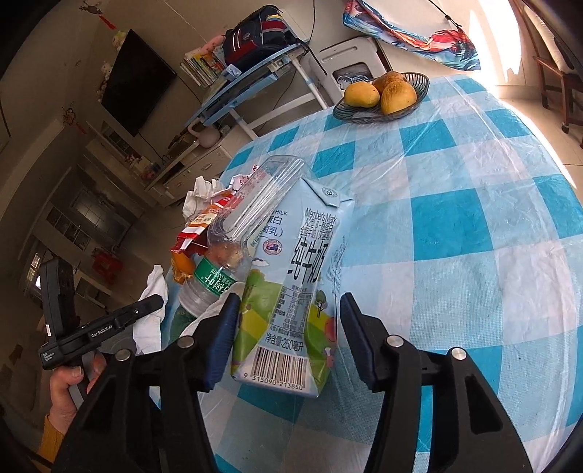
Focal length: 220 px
Operator: How much distance separates the camera from the checked tablecloth at (472,255)? Measure in millimeters. No need to be exact. Answer in a sentence.
Robot: Its depth is about 101 mm.
Operator: I want the depth gap: how far behind pixel (331,279) is pixel (219,79)? Measure in millimeters. No need to be exact. Tell me briefly.
Robot: 915 mm more distance.
Operator: the milk carton at (292,272) vs the fruit bowl at (342,110), which is further away
Answer in a sentence.
Robot: The fruit bowl is deeper.
